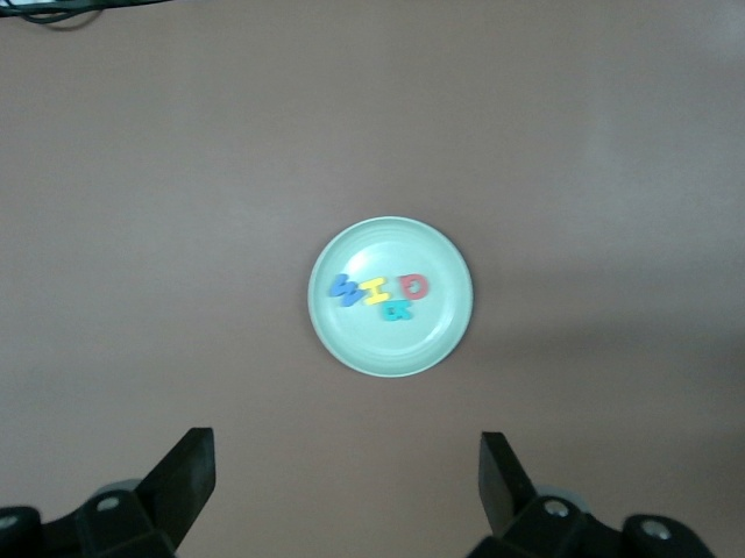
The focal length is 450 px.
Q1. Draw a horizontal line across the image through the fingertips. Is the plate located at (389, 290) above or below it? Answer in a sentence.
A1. In the image, the plate located at (389, 290) is above the fingertips.

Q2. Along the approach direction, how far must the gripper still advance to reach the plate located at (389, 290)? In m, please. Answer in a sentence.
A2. Along the gripper's pointing direction, the plate lies ahead of the fingertips by 0.415 m.

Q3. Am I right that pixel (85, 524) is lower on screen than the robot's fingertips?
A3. Yes.

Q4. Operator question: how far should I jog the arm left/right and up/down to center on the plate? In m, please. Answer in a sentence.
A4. You point straight at the plate after moving 0.026 m to the right and 0.018 m up.

